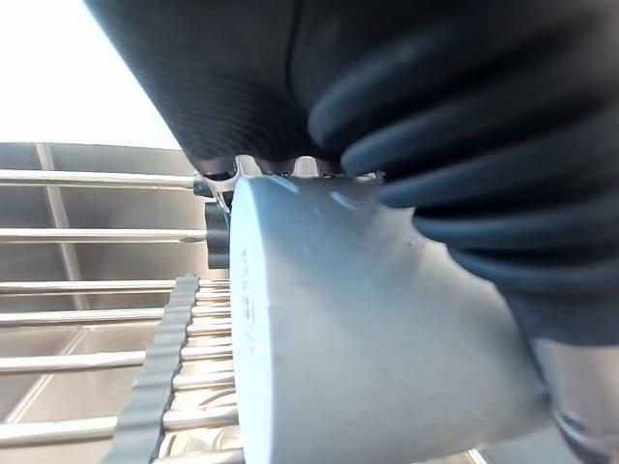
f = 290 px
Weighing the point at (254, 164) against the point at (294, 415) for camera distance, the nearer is the point at (294, 415).
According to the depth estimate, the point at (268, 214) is 8 centimeters from the camera.
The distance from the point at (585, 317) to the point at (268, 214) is 7 centimeters.
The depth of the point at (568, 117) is 5 centimeters.
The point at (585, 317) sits 6 centimeters from the camera.
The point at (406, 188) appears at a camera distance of 6 centimeters.
